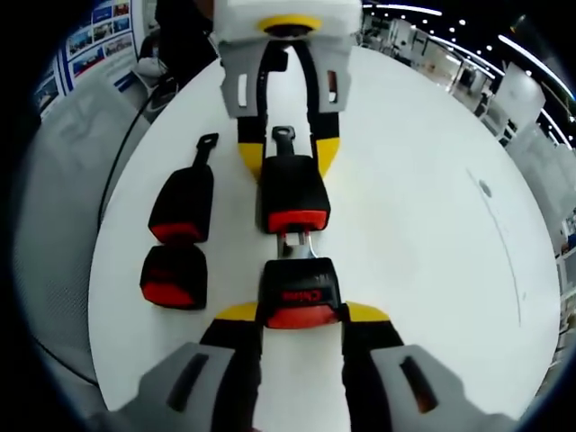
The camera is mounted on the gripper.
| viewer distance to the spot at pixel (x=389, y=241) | 15.8 centimeters |
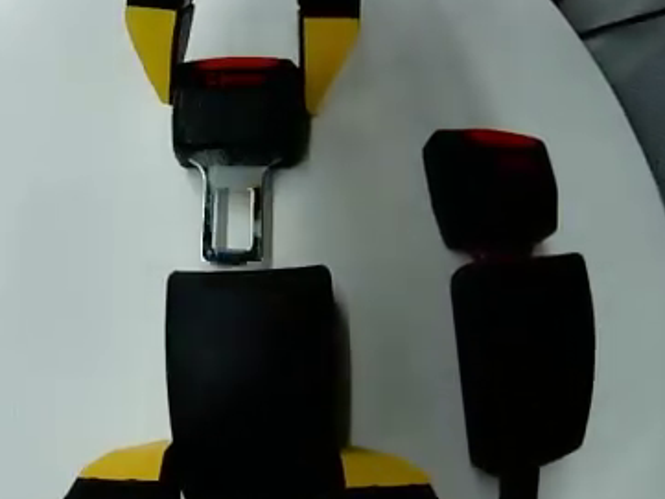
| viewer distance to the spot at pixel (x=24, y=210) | 14.1 centimeters |
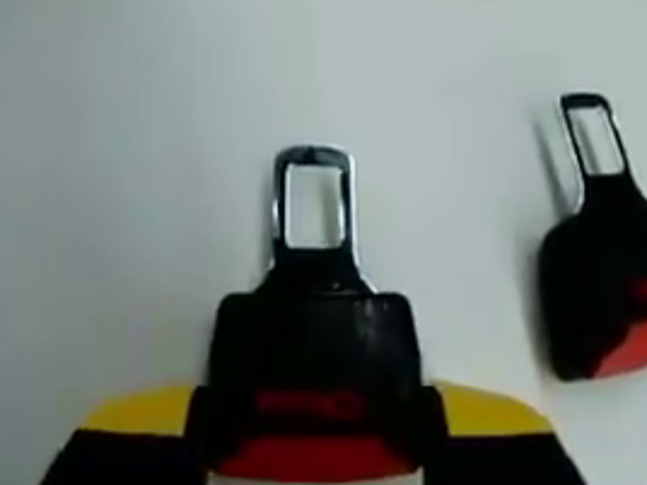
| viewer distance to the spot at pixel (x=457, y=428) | 9.1 centimeters |
